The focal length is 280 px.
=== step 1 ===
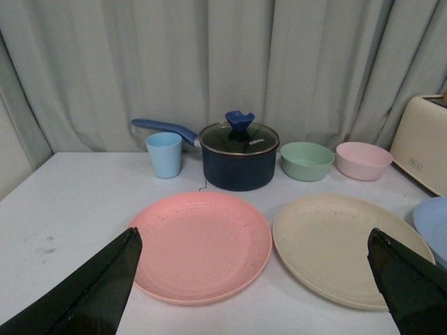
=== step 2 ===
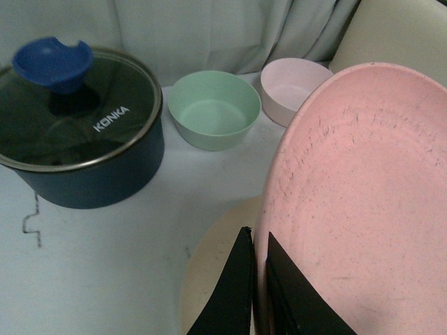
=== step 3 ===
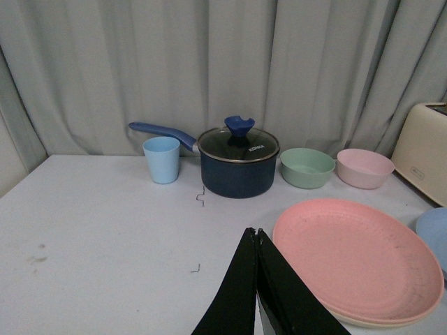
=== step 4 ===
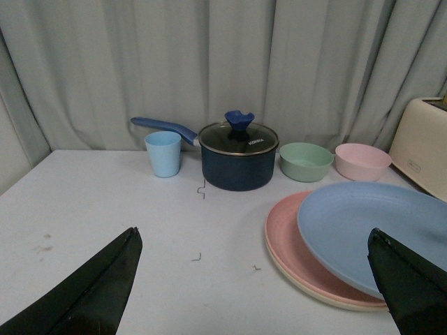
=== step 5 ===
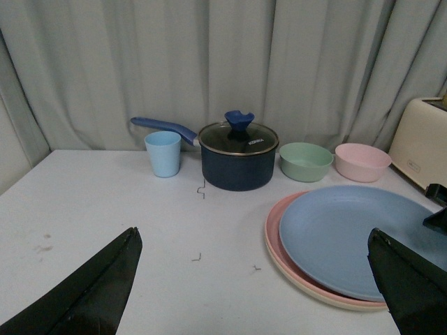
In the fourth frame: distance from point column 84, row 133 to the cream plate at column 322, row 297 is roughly 62.8 centimeters
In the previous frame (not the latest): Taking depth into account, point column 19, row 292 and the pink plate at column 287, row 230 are 38.9 centimeters apart.
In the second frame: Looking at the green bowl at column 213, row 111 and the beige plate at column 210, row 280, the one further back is the green bowl.
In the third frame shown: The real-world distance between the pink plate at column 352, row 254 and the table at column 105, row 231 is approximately 40.6 centimeters.
